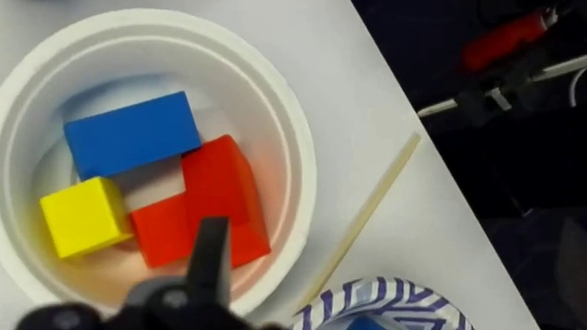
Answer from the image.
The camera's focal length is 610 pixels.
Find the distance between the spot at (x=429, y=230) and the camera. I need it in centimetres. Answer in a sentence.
Seen from the camera, the spot at (x=429, y=230) lies at a depth of 39.5 centimetres.

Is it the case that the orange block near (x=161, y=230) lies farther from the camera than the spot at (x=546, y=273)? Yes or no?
no

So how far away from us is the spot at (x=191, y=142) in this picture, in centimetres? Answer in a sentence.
The spot at (x=191, y=142) lies at roughly 30.8 centimetres from the camera.

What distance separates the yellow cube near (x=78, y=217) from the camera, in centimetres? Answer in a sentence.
The yellow cube near (x=78, y=217) is at a depth of 28.0 centimetres.

